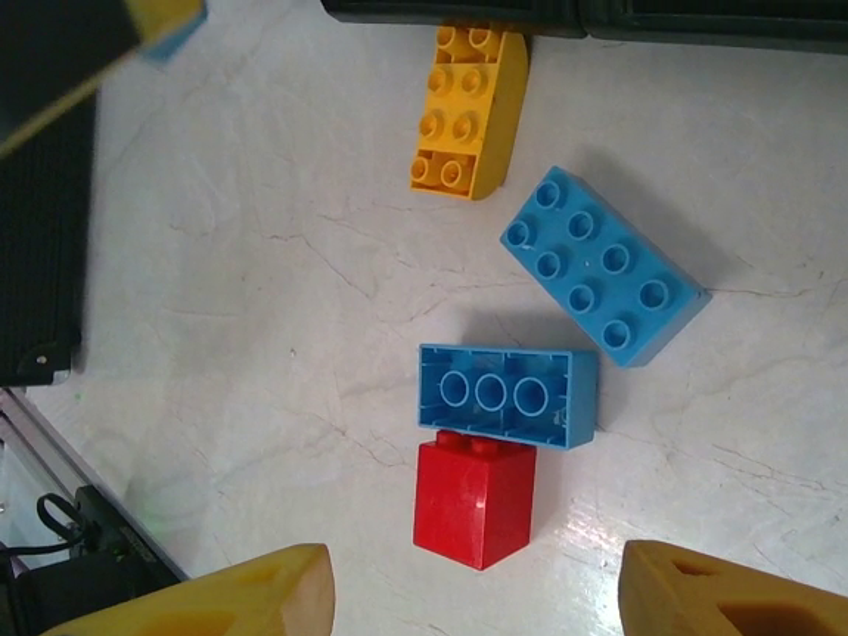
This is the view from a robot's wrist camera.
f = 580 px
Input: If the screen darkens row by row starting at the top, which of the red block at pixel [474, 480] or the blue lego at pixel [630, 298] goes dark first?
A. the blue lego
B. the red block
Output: A
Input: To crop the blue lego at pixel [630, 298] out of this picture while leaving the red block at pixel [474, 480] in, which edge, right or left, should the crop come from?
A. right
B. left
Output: A
